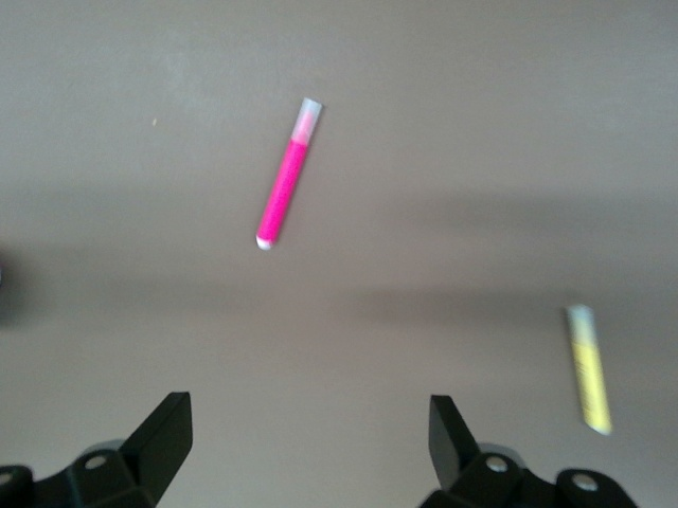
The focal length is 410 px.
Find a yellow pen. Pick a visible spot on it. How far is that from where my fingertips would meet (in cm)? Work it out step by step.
Where the fingertips would meet: pixel (314, 404), depth ≈ 16.4 cm
Yellow pen: pixel (587, 368), depth ≈ 38.3 cm
Forward = object depth - fingertip depth = 38.3 - 16.4 = 21.9 cm
Right of the fingertips ≈ 24.2 cm
Down from the fingertips ≈ 4.7 cm
Total distance = sqrt(forward^2 + right^2 + down^2) = sqrt(21.9^2 + 24.2^2 + 4.7^2) = 33.0 cm
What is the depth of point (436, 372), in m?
0.403
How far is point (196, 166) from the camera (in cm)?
36.7
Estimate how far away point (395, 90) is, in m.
0.336
